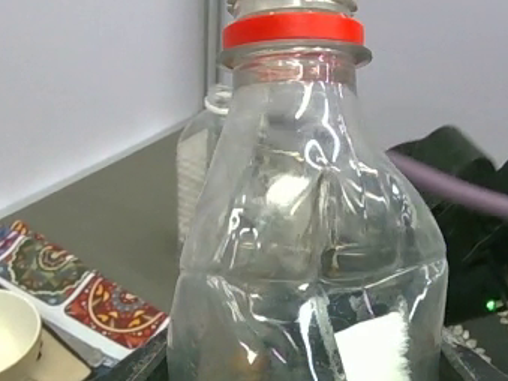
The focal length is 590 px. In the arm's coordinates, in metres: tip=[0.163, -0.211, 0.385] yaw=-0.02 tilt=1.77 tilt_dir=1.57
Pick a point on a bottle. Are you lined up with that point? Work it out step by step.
Bottle: pixel (312, 293)
Going straight down, the gripper lands at: (305, 340)
Gap right in the picture ~ -0.001 m
Gap up in the picture ~ -0.027 m, ignoring height (the point only appears above the landing spot because of the viewpoint)
Picture right, in the arm's axes = (cos(yaw), sin(yaw)) = (cos(-0.02), sin(-0.02)) = (1.000, -0.020)
Picture up, in the arm's axes = (-sin(yaw), cos(yaw)) = (0.020, 1.000)
Move = gap right * picture right + gap up * picture up = -0.001 * (1.000, -0.020) + (-0.027) * (0.020, 1.000) = (-0.002, -0.027) m
New position = tip + move = (0.163, -0.211) + (-0.002, -0.027) = (0.161, -0.238) m
Length of the move = sqrt((-0.002)**2 + (-0.027)**2) = 0.027 m
Lined up (within 0.02 m)? 0.027 >= 0.02, so no
